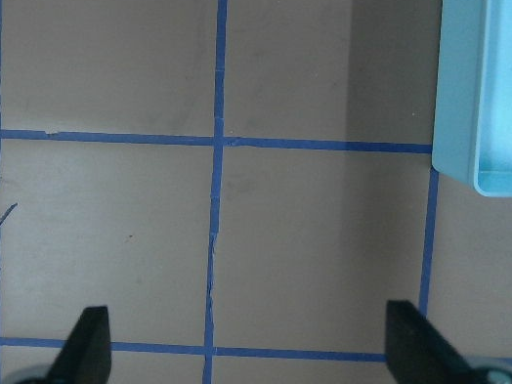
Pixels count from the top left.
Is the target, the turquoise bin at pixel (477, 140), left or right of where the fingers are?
Right
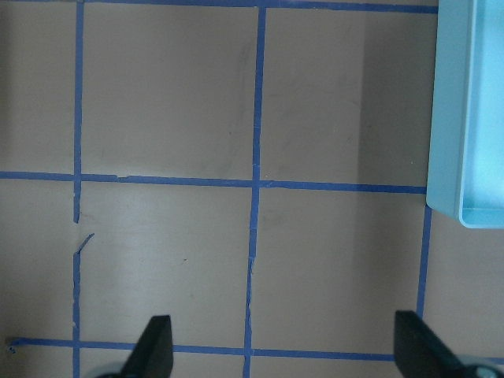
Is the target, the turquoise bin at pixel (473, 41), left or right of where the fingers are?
Right
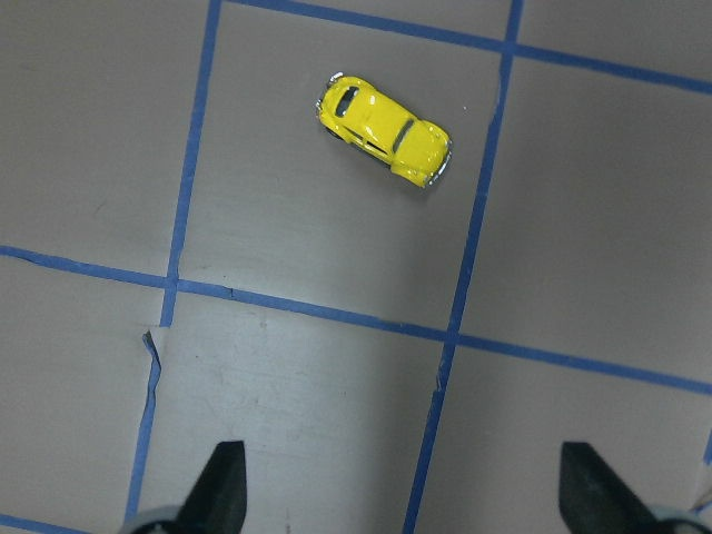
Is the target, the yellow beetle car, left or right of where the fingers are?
Left
